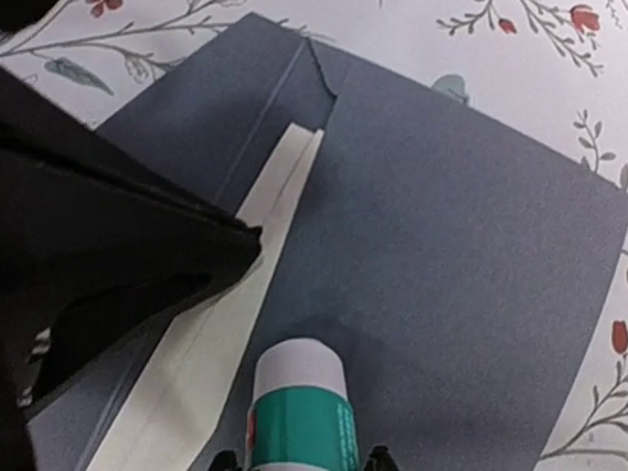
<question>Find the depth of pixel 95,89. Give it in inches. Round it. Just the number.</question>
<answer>6</answer>
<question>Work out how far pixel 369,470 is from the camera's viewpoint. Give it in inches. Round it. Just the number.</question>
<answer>3</answer>
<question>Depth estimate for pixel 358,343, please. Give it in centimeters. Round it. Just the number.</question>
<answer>13</answer>
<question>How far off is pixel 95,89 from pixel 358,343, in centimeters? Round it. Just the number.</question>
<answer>11</answer>
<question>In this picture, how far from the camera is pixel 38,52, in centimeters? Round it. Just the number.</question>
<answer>15</answer>
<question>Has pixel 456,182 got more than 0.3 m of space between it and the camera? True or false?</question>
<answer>false</answer>
